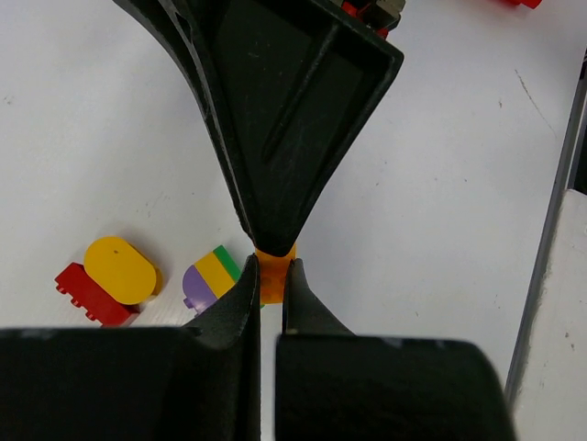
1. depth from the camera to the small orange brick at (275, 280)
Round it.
About 0.12 m
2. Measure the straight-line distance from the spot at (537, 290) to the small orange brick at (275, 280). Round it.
About 0.38 m
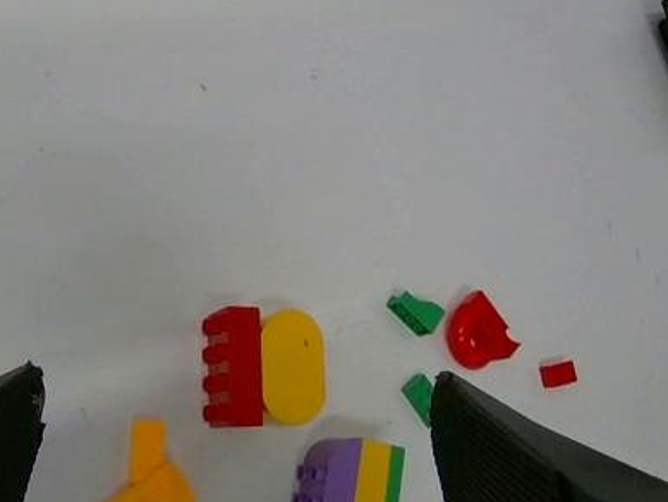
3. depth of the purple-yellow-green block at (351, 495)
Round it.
About 0.36 m
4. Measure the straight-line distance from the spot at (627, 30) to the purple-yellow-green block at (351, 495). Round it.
About 0.51 m
